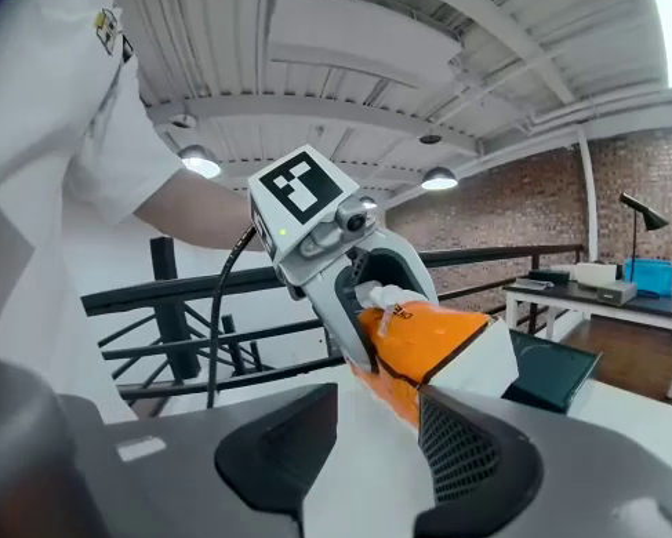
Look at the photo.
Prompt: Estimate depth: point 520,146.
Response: Around 2.18m.

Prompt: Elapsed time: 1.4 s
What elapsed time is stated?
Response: The stated elapsed time is 1.4 s.

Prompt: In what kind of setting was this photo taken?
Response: An indoor, loft-style room

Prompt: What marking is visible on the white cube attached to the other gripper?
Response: The cube bears a black square marker with a blocky white pattern inside it.

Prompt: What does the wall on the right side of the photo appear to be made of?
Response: Brick

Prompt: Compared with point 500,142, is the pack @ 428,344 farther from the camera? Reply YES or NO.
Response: NO.

